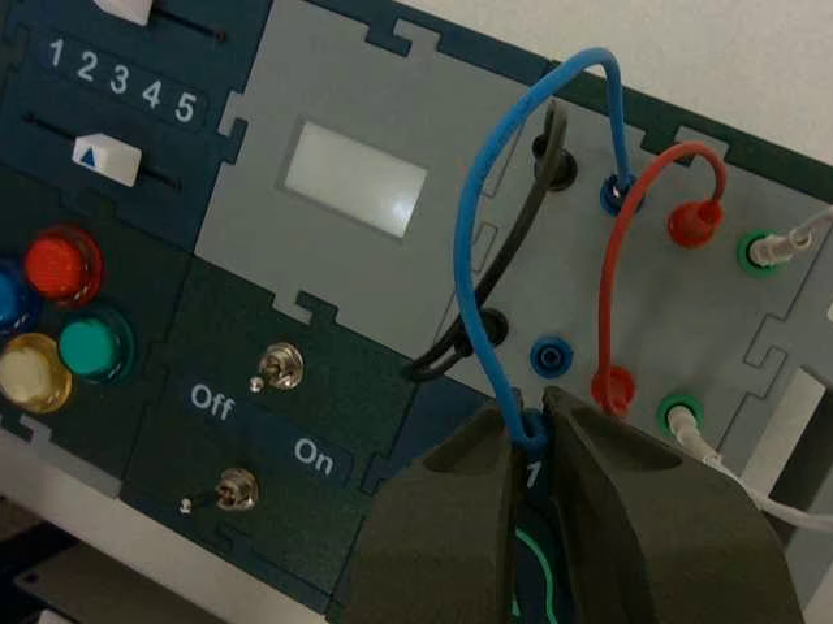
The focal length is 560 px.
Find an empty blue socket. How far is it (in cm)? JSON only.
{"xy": [551, 355], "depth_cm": 18.4}
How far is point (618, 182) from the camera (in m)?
0.168
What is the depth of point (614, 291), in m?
0.179
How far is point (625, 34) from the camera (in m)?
0.251
